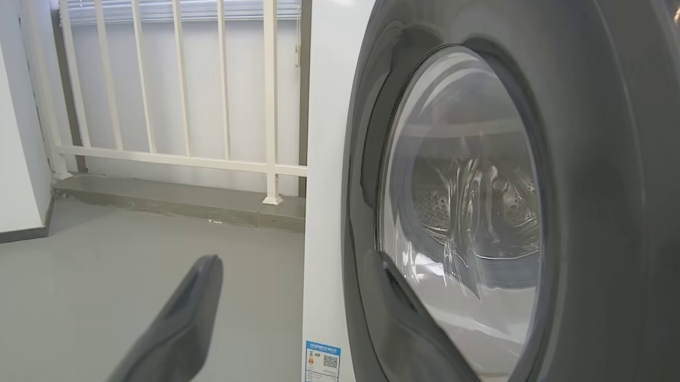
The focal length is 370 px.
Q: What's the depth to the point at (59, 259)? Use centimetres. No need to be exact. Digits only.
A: 97
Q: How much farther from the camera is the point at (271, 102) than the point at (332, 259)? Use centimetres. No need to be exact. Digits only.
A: 63
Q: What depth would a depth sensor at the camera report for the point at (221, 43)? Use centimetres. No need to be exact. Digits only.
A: 124
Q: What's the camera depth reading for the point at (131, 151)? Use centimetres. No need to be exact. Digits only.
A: 143
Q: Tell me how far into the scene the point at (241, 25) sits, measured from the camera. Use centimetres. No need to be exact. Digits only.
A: 123
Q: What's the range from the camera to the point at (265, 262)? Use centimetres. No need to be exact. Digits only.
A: 107
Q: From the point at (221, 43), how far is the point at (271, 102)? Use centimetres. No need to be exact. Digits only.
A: 27
